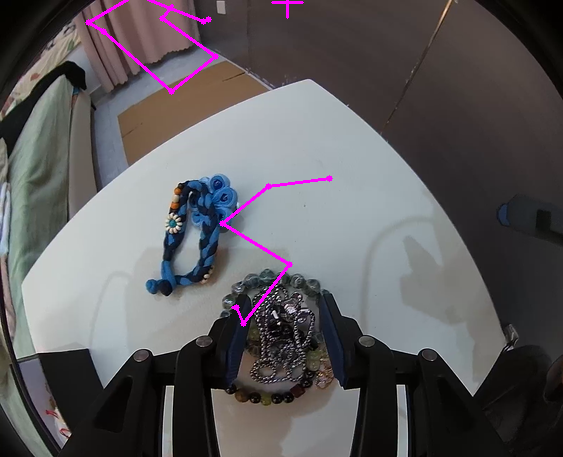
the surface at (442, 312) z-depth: 131 millimeters
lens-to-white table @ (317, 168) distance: 157 millimeters
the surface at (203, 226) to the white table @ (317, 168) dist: 93 millimeters
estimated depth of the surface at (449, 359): 120 millimeters
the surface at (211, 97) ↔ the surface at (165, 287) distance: 976 millimeters
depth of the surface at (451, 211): 449 millimeters
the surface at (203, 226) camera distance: 128 millimeters
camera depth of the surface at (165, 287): 121 millimeters
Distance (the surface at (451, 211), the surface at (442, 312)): 479 millimeters
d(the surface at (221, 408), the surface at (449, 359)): 179 millimeters
